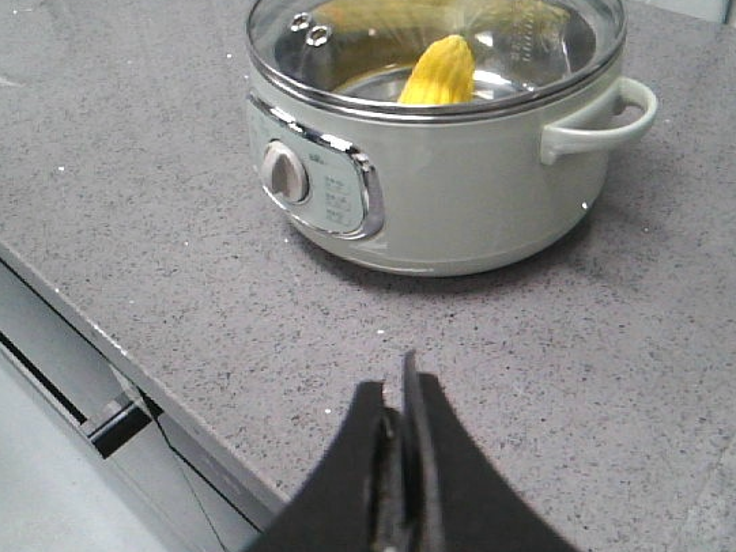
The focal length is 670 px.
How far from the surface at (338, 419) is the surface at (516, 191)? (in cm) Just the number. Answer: 16.3
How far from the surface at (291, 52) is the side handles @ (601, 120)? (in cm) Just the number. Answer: 20.9
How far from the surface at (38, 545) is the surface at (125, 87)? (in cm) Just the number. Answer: 72.8
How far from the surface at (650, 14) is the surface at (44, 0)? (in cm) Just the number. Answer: 70.5
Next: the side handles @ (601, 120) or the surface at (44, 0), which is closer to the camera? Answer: side handles @ (601, 120)
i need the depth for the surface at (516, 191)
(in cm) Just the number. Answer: 37.6
